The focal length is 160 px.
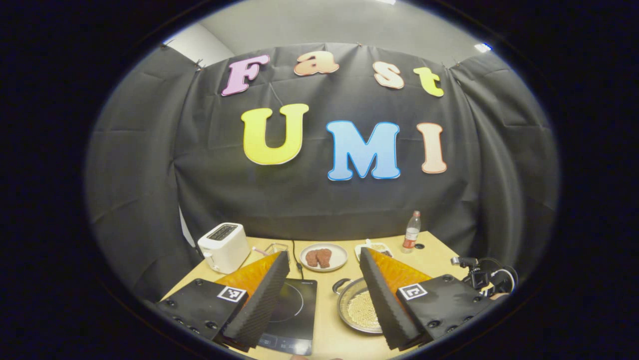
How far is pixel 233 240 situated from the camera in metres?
0.575

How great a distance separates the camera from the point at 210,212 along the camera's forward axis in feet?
2.701

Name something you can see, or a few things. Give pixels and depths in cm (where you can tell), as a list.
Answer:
- steel pot [357, 310]
- black induction cooktop [291, 315]
- water bottle [412, 231]
- white toaster [225, 246]: 50.7 cm
- divided dish [374, 246]
- yellow wooden table [326, 319]

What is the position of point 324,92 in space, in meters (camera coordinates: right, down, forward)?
(0.026, -0.555, 0.735)

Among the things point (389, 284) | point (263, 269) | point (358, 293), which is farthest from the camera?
point (358, 293)

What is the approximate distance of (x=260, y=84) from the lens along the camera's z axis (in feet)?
2.370

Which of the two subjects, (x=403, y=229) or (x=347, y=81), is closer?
(x=347, y=81)

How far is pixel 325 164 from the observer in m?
0.794

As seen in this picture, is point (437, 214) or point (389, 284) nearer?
point (389, 284)

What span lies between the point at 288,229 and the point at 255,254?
0.254 metres

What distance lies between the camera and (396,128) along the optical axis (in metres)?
0.753

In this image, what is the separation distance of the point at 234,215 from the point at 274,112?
70.1 cm

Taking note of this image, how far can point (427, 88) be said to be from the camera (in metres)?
0.683

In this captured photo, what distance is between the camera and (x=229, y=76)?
69.7cm

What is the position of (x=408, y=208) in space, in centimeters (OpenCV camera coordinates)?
(51.2, 17.0, 80.8)

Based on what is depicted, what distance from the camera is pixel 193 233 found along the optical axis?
0.847 m

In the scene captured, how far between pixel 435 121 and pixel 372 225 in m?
0.827

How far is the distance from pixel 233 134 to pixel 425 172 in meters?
1.117
